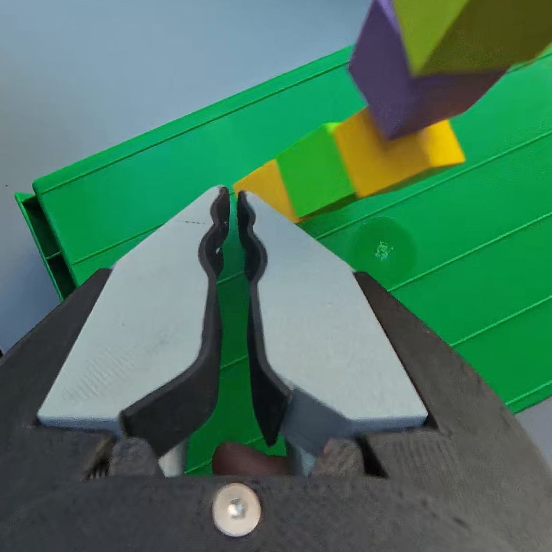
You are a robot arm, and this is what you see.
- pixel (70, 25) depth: 25.3 centimetres
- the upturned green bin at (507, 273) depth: 19.8 centimetres
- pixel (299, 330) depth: 8.3 centimetres
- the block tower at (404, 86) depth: 8.1 centimetres
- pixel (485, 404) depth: 7.4 centimetres
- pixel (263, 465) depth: 18.0 centimetres
